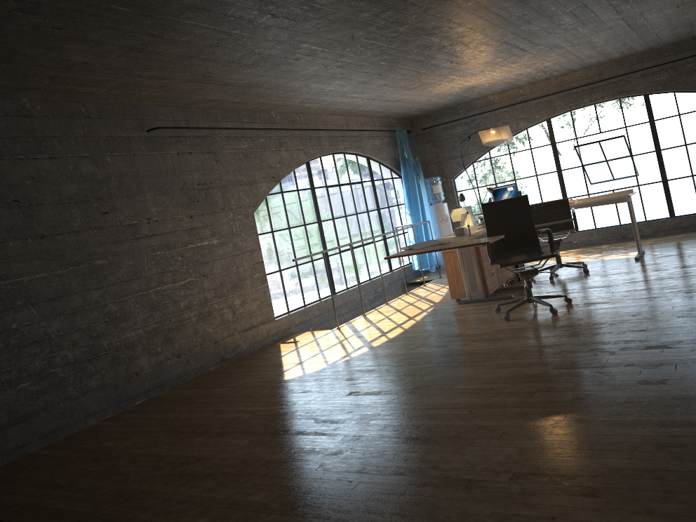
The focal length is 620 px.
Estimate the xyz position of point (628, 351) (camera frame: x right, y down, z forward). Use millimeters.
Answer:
(1716, 550, 3845)

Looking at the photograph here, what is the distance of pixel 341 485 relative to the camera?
2852 mm

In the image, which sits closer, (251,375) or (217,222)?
(251,375)

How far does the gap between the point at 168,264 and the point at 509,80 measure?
5283 millimetres

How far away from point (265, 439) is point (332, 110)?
5116 mm

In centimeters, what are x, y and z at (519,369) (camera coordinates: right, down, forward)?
(107, 67, 396)

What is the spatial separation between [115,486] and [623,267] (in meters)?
5.46

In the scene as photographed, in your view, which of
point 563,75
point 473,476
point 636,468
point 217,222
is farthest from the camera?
point 563,75

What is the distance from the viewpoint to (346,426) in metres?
3.59

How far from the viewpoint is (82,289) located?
4.88 metres

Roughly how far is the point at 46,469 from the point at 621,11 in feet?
19.5

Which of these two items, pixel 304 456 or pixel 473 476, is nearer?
pixel 473 476

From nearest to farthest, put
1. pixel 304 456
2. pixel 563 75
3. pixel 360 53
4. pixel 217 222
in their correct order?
pixel 304 456 < pixel 360 53 < pixel 217 222 < pixel 563 75

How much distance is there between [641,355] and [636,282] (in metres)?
2.32

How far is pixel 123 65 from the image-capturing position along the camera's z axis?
168 inches

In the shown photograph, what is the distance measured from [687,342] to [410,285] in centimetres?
569

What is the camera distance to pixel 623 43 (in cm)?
721

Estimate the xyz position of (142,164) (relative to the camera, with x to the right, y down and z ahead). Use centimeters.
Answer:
(-183, -86, 548)

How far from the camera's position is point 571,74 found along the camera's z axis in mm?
8737

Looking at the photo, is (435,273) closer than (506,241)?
No

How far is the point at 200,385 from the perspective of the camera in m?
5.38

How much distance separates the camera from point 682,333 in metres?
3.98

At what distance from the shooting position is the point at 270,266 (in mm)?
37306
